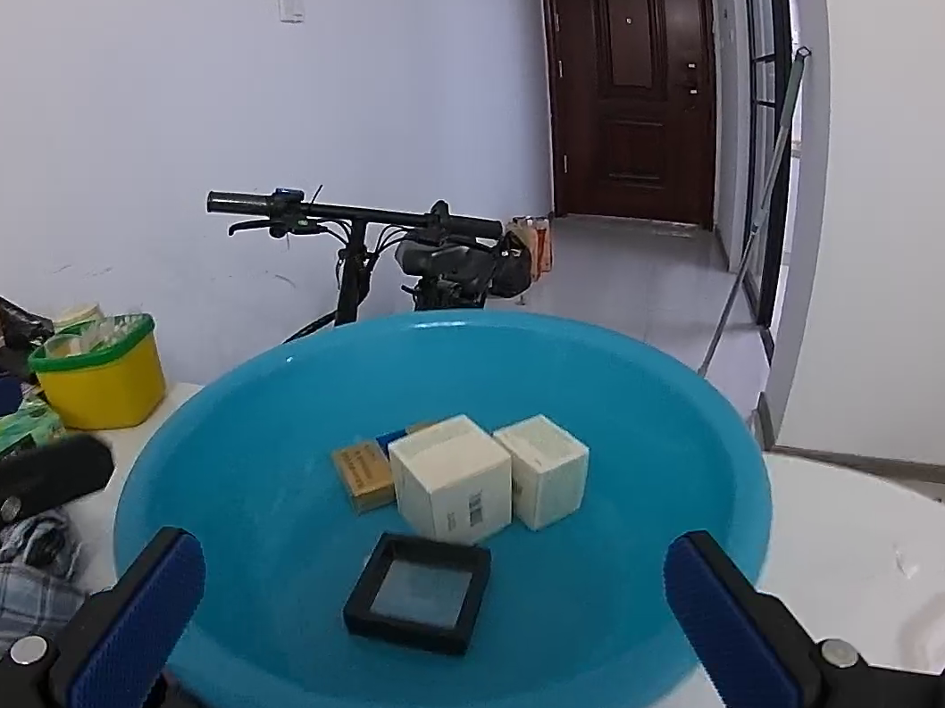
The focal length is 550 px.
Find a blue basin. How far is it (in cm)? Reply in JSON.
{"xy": [578, 642], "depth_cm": 26.6}
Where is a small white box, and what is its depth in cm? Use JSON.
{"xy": [548, 461], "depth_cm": 33.2}
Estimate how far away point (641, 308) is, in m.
2.525
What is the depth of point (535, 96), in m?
3.211
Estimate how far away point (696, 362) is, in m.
2.031
